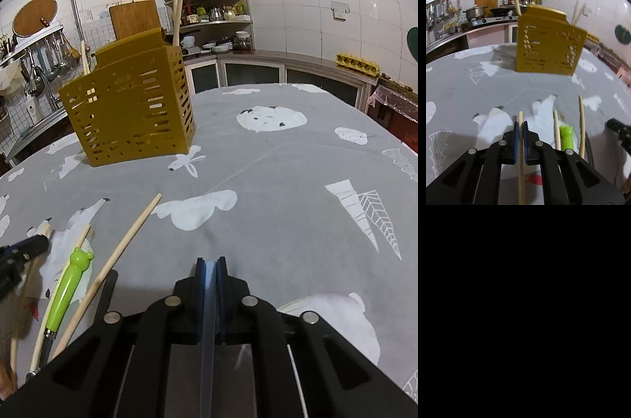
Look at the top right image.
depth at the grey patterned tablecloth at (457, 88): 16.4 cm
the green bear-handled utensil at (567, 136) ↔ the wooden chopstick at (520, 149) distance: 6.7 cm
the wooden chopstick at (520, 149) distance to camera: 10.9 cm
